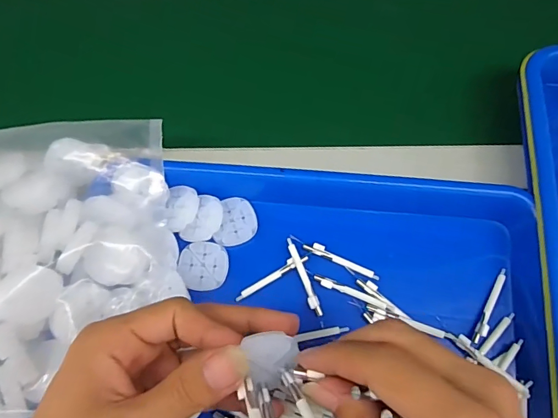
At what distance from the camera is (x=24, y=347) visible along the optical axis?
27.2 centimetres

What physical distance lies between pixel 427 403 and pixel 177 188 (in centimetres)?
23.4

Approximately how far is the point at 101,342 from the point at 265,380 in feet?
0.258

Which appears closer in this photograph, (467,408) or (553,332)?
(467,408)

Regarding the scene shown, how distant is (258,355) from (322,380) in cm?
3.2

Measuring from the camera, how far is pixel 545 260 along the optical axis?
0.905ft

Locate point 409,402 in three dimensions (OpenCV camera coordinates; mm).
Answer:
(49, 73, 157)

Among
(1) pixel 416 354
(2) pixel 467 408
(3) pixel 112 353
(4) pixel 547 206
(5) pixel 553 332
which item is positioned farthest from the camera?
(4) pixel 547 206

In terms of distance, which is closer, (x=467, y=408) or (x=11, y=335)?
(x=467, y=408)

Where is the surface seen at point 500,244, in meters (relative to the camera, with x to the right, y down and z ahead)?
(0.165, 0.027, 0.312)

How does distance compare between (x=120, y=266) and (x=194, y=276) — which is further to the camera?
(x=194, y=276)

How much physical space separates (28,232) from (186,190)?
0.104 metres

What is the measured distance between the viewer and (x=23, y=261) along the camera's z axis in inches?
10.85

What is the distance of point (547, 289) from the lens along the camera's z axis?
10.61 inches

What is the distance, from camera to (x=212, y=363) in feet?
0.614

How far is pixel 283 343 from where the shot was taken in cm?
20.2

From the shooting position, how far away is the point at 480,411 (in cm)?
14.9

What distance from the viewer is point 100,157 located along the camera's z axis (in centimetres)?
30.3

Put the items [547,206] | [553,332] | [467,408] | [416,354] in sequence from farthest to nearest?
1. [547,206]
2. [553,332]
3. [416,354]
4. [467,408]

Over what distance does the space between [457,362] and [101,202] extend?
0.241 meters

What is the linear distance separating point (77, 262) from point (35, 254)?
0.96 inches

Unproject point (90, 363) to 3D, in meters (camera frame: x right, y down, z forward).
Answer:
(-0.084, 0.070, 0.195)

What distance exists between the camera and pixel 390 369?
16.5cm
